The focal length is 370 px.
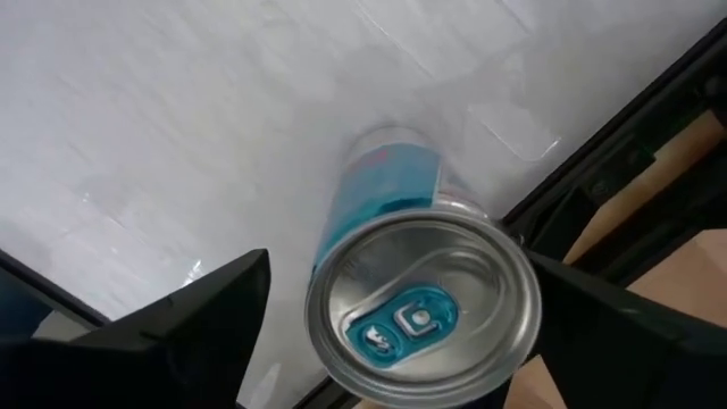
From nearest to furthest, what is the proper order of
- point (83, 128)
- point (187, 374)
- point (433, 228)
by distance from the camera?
point (187, 374) → point (433, 228) → point (83, 128)

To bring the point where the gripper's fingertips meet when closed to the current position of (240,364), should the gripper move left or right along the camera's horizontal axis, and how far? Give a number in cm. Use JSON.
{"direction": "left", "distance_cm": 3.8}

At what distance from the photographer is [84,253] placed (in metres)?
0.227

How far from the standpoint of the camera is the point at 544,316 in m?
0.100

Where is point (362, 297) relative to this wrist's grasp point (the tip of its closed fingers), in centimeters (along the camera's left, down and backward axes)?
(1.0, 0.4, 1.8)

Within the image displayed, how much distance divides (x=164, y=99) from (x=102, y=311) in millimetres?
151

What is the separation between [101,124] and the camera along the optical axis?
199 millimetres

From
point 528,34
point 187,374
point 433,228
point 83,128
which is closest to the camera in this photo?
point 187,374

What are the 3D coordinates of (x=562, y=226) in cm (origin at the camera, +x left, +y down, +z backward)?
(-10.4, 1.1, -18.7)

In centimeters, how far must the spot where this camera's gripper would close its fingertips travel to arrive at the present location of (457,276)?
2.4

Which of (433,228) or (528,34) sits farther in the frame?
(528,34)

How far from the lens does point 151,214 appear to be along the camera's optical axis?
21.6 cm

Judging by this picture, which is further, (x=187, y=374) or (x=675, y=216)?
(x=675, y=216)

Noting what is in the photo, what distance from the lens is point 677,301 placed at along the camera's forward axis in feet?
0.648

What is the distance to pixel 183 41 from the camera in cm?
18.3

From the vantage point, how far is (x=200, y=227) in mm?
217

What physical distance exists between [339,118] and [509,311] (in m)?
0.134

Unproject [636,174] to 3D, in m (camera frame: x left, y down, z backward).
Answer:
(-0.138, -0.015, -0.181)

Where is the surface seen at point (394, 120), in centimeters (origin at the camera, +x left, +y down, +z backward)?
(-1.8, -4.4, -19.1)

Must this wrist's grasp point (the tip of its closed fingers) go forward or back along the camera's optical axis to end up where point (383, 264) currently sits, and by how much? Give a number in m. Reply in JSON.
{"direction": "back", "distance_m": 0.020}

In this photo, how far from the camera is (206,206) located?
0.212 meters

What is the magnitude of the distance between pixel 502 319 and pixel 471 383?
0.059ft

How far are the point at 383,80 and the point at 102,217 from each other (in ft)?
0.599

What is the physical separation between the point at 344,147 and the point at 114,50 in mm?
127

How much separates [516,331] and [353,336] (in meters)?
0.040

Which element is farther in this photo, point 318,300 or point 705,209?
point 705,209

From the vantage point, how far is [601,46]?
0.571 feet
